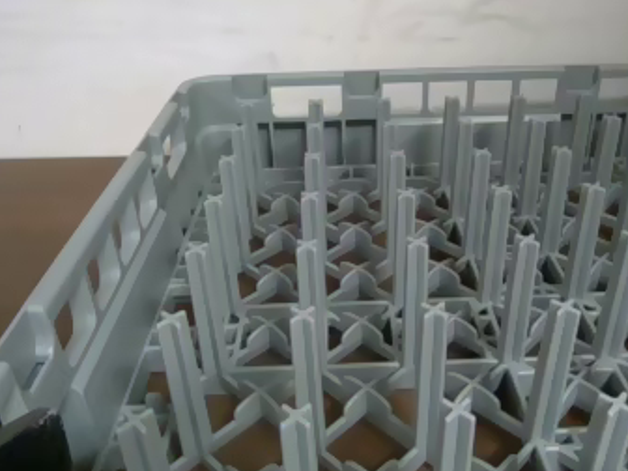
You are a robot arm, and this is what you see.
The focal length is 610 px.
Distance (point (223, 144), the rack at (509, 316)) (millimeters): 301
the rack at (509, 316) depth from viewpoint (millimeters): 309
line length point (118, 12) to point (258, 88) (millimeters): 168
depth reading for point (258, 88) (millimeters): 523
